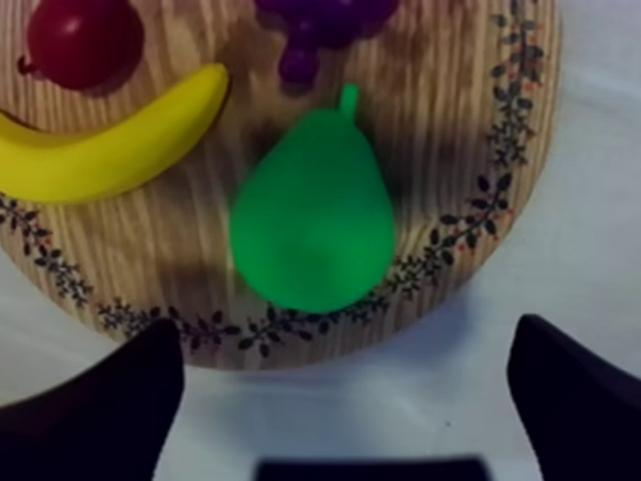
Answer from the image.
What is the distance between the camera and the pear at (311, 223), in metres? Roughly 0.196 m.
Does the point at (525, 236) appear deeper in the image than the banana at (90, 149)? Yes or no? Yes.
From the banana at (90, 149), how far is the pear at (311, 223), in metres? Roughly 0.109 m.
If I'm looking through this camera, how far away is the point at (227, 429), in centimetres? Roughly 30.0 cm.
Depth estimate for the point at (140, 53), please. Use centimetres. Roughly 22.4 cm.
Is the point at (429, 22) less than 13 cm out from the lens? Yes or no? No.
